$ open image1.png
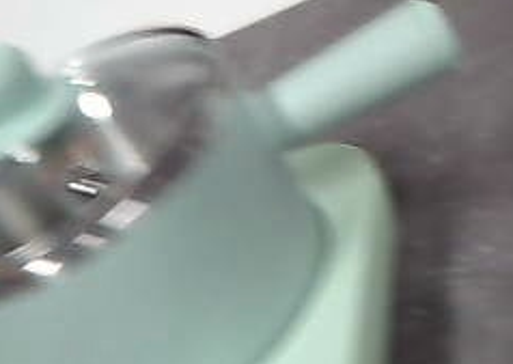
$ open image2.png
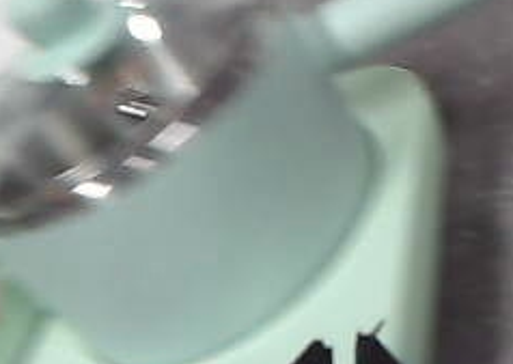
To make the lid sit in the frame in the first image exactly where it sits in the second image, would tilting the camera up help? No.
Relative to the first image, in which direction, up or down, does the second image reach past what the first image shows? Down.
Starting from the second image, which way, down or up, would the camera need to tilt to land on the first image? Up.
